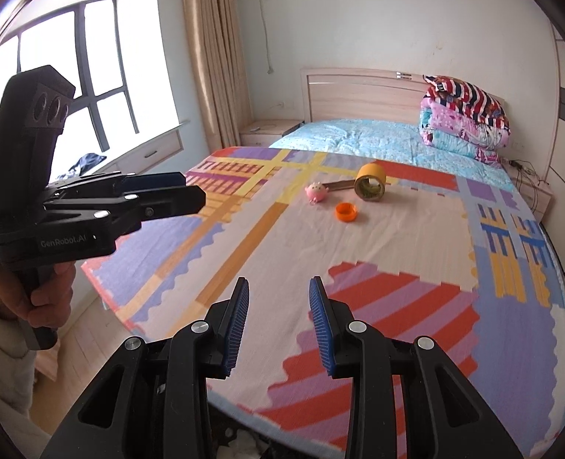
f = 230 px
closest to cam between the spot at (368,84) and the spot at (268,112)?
The spot at (368,84).
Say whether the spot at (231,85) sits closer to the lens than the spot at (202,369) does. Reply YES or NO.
NO.
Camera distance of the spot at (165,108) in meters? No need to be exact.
~1.5 m.
